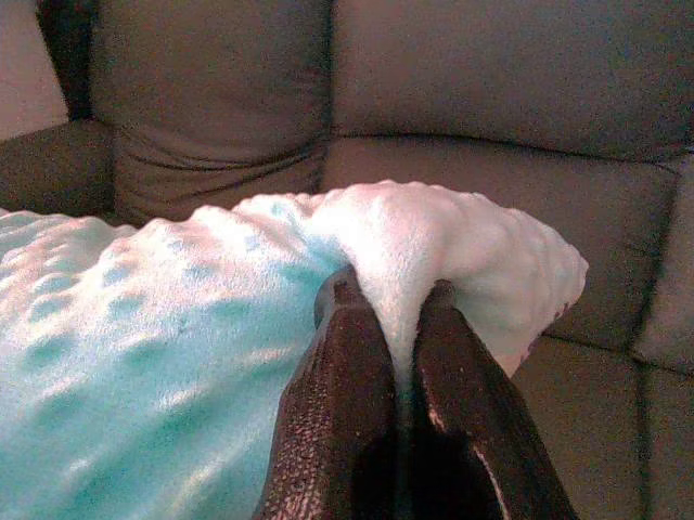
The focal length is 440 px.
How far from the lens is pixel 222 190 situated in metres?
0.868

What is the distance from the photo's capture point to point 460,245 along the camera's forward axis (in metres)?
0.106

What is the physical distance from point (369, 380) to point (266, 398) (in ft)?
0.110

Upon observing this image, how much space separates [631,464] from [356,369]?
0.531 metres

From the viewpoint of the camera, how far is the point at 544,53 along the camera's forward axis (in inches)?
21.86

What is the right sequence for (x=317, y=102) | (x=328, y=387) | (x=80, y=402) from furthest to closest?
(x=317, y=102), (x=80, y=402), (x=328, y=387)

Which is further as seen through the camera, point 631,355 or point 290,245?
point 631,355

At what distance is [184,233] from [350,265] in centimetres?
5.5

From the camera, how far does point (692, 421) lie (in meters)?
0.488

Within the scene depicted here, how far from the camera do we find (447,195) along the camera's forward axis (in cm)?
11.9

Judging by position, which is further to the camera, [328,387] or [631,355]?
[631,355]

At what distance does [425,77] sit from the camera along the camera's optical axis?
2.119 ft

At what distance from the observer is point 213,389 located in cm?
8.7

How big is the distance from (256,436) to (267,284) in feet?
0.115

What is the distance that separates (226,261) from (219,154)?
79.8 centimetres

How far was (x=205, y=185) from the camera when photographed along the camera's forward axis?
0.875 metres

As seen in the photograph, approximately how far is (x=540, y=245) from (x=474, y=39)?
1.779ft

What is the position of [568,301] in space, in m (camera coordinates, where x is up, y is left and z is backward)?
(-0.017, -0.082, -0.161)

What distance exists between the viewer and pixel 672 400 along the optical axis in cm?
51.5

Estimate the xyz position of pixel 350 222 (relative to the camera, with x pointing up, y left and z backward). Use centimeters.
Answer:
(0.8, -0.1, -10.3)

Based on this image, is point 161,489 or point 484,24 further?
point 484,24

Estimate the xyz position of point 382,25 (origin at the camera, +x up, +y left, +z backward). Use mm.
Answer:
(343, -52, -651)

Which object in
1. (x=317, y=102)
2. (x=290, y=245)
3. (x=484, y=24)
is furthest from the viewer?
(x=317, y=102)
